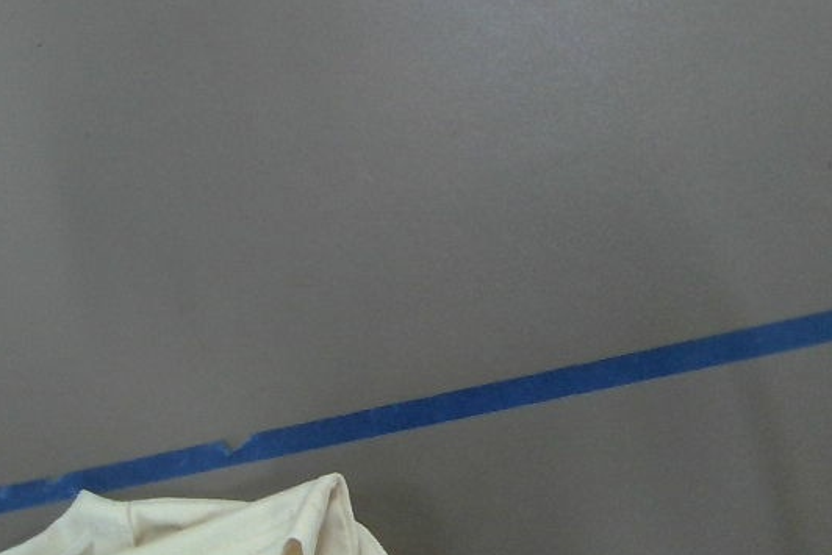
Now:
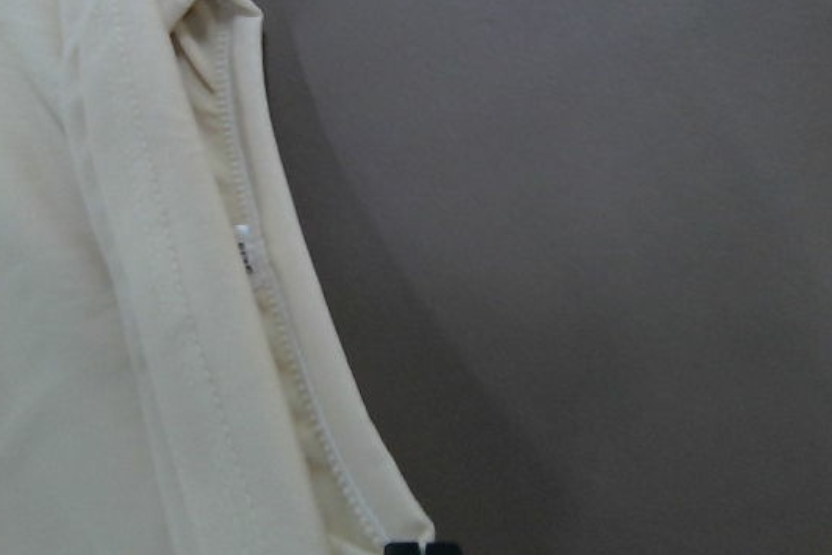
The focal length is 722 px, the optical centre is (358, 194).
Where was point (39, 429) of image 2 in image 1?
out of view
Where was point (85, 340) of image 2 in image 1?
out of view
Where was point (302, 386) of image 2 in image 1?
out of view
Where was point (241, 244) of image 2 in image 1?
out of view
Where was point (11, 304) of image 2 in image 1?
out of view
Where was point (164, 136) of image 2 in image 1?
out of view
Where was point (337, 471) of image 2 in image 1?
out of view
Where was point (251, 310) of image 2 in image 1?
out of view
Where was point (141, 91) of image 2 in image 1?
out of view
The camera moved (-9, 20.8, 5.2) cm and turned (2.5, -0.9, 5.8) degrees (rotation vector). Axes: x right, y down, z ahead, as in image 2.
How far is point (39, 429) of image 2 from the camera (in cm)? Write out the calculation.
In image 1: out of view, so can't triangulate
Estimated depth ≈ 22.1 cm
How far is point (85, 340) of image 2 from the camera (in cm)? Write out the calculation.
In image 1: out of view, so can't triangulate
Estimated depth ≈ 22.4 cm
